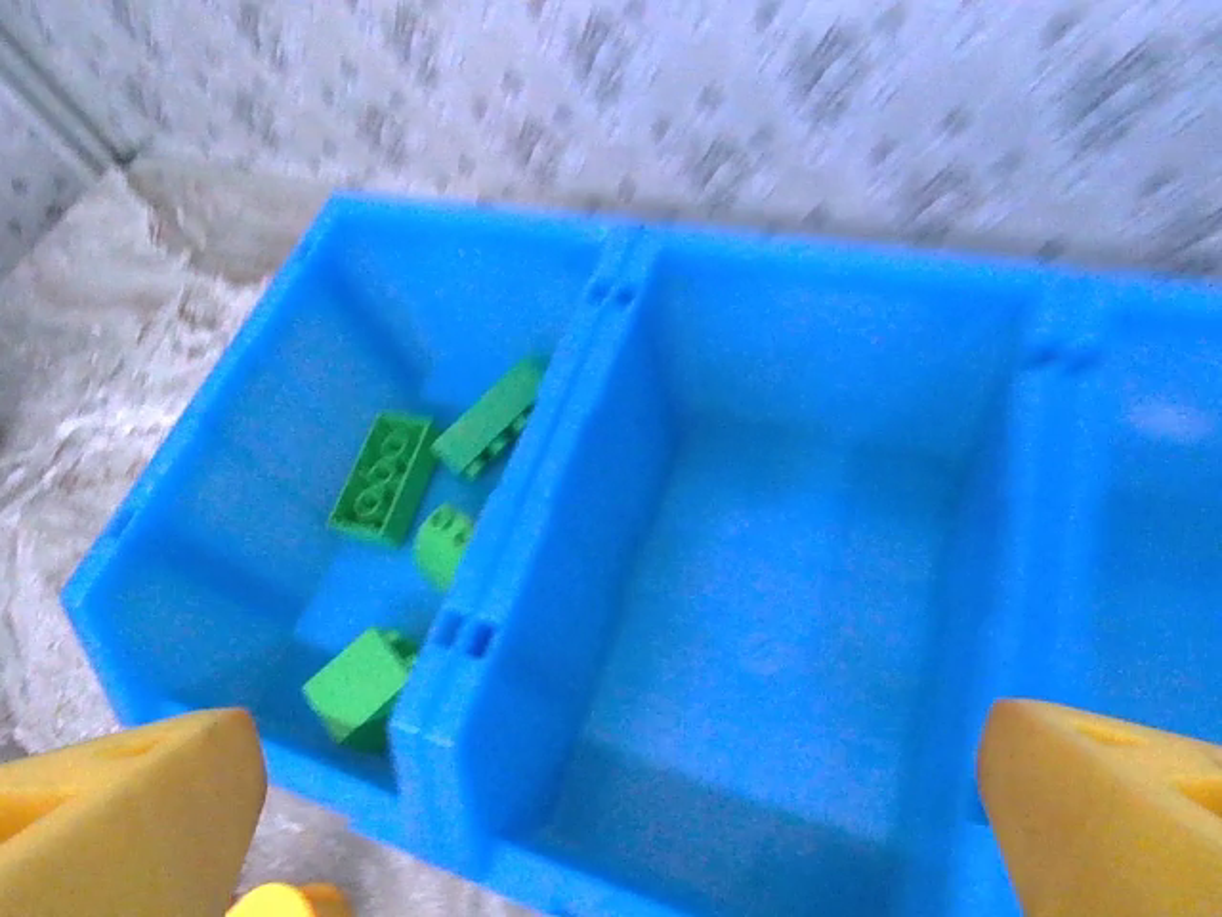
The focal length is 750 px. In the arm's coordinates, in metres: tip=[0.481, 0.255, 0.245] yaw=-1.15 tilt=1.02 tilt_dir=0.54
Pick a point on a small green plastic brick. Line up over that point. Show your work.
Small green plastic brick: pixel (388, 482)
Spot straight below the gripper: (736, 865)
Offset right in the picture ≈ -0.150 m
Offset up in the picture ≈ 0.168 m
Picture right, in the arm's axes = (cos(yaw), sin(yaw)) = (cos(-1.15), sin(-1.15)) = (0.408, -0.913)
Picture up, in the arm's axes = (-sin(yaw), cos(yaw)) = (0.913, 0.408)
Move = offset right × picture right + offset up × picture up = -0.150 × (0.408, -0.913) + 0.168 × (0.913, 0.408) = (0.092, 0.205) m
Target = tip + move = (0.481, 0.255) + (0.092, 0.205) = (0.573, 0.460) m
Length of the move = √(0.092² + 0.205²) = 0.225 m
Lined up before moving (within 0.02 m)? 0.225 ≥ 0.02, so no
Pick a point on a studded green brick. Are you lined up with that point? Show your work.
Studded green brick: pixel (354, 688)
Spot straight below the gripper: (736, 865)
Offset right in the picture ≈ -0.146 m
Offset up in the picture ≈ 0.065 m
Picture right, in the arm's axes = (cos(yaw), sin(yaw)) = (cos(-1.15), sin(-1.15)) = (0.408, -0.913)
Picture up, in the arm's axes = (-sin(yaw), cos(yaw)) = (0.913, 0.408)
Move = offset right × picture right + offset up × picture up = -0.146 × (0.408, -0.913) + 0.065 × (0.913, 0.408) = (0.000, 0.160) m
Target = tip + move = (0.481, 0.255) + (0.000, 0.160) = (0.481, 0.415) m
Length of the move = √(0.000² + 0.160²) = 0.160 m
Lined up (within 0.02 m)? 0.160 ≥ 0.02, so no
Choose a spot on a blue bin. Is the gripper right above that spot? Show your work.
Blue bin: pixel (829, 497)
Spot straight below the gripper: (736, 865)
Offset right in the picture ≈ 0.056 m
Offset up in the picture ≈ 0.146 m
Picture right, in the arm's axes = (cos(yaw), sin(yaw)) = (cos(-1.15), sin(-1.15)) = (0.408, -0.913)
Picture up, in the arm's axes = (-sin(yaw), cos(yaw)) = (0.913, 0.408)
Move = offset right × picture right + offset up × picture up = 0.056 × (0.408, -0.913) + 0.146 × (0.913, 0.408) = (0.156, 0.008) m
Target = tip + move = (0.481, 0.255) + (0.156, 0.008) = (0.637, 0.263) m
Length of the move = √(0.156² + 0.008²) = 0.156 m
Lined up (within 0.02 m)? 0.156 ≥ 0.02, so no
